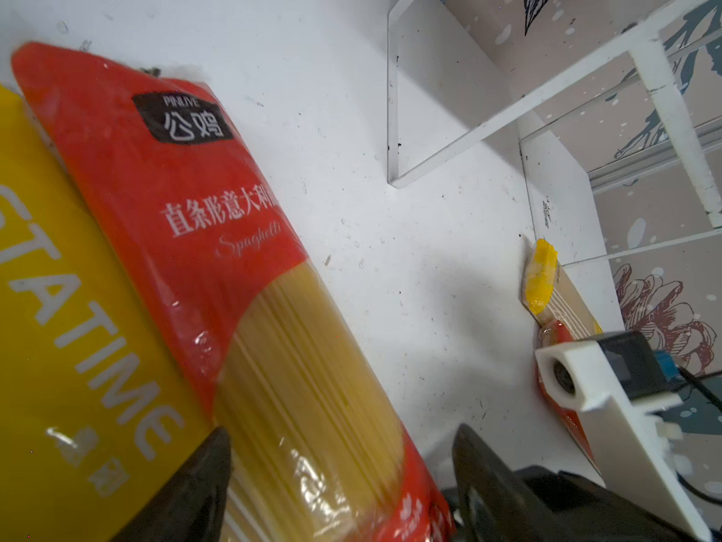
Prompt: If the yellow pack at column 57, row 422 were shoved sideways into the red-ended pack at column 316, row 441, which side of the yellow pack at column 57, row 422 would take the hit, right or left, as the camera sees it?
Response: right

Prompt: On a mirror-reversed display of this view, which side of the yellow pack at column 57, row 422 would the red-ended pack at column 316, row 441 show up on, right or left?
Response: left

